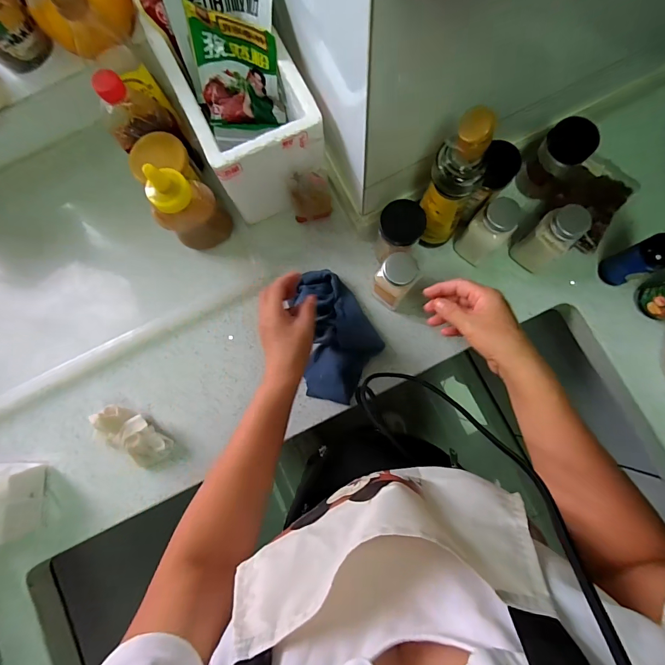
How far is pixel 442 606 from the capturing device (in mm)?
208

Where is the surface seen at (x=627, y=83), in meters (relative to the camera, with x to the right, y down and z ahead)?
(0.451, -0.380, 0.567)

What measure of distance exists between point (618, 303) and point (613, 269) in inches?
2.15

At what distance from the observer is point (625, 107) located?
1.886 ft

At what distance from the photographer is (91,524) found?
0.551 metres

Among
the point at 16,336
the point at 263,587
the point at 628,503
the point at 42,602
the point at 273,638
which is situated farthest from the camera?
the point at 16,336

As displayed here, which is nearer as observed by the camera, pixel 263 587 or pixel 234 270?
pixel 263 587

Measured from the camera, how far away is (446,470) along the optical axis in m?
0.358

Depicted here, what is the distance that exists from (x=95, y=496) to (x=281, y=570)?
0.450 m

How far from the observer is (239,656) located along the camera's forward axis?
0.662 feet

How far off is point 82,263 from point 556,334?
86.9 centimetres

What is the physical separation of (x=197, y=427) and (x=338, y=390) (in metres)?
0.221

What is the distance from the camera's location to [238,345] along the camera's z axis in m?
0.578

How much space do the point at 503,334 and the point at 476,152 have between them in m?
0.182

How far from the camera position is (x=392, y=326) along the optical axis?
562 millimetres

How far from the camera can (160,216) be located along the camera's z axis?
47.7cm

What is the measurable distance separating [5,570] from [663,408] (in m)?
0.977

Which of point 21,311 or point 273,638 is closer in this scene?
point 273,638

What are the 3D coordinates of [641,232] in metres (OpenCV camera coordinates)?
(0.477, -0.155, 0.572)

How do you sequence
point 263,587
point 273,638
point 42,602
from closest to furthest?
point 273,638
point 263,587
point 42,602

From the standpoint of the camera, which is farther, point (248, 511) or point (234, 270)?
point (234, 270)

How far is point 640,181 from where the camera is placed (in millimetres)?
567

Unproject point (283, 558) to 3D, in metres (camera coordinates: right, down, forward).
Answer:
(-0.034, 0.157, 0.258)
